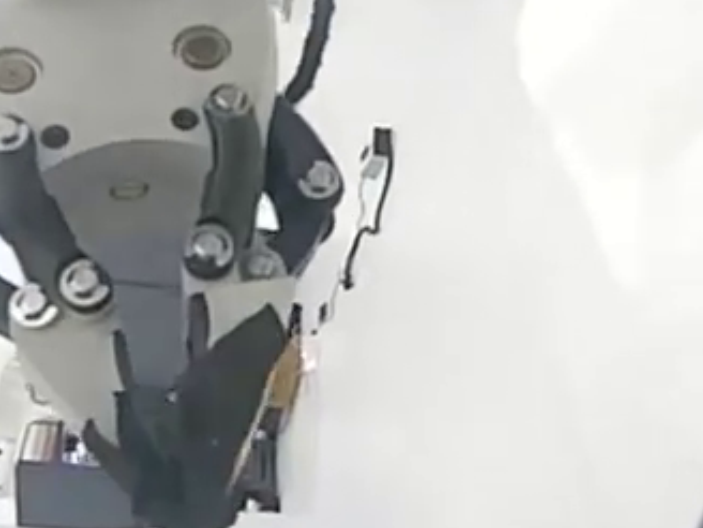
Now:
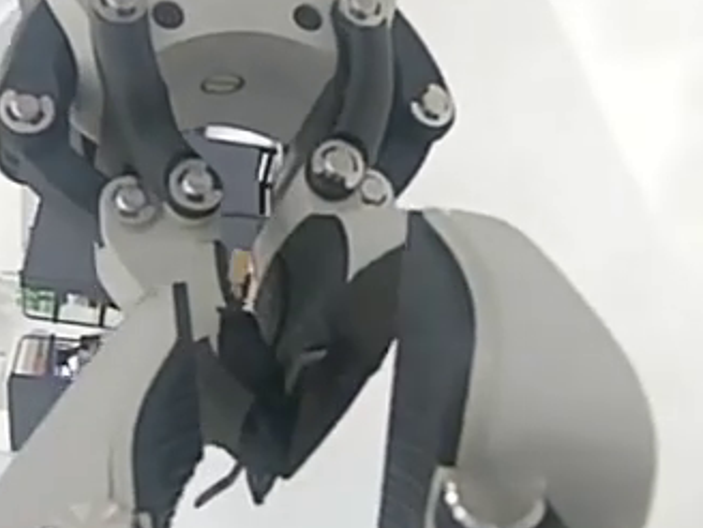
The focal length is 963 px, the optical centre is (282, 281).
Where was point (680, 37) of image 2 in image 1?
[640, 122]
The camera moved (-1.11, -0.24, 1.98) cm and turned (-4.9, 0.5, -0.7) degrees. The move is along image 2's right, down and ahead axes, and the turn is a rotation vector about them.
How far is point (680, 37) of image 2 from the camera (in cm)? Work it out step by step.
In image 1: (640, 122)
Lens distortion: small
Without the rotation = (640, 122) rotated by (4.9, -0.5, 0.7) degrees = (639, 41)
Disparity in x = 639 - 680 = -41 px
Pixels from centre = 639 - 282 = 357 px
Depth = (focal length * move right - pixels from centre * move ahead) / disparity = (963 * (-1.11) - 357 * 1.98) / (-41) = (-1068.93 - 706.86) / (-41) = -1775.79 / (-41) = 43.3 cm
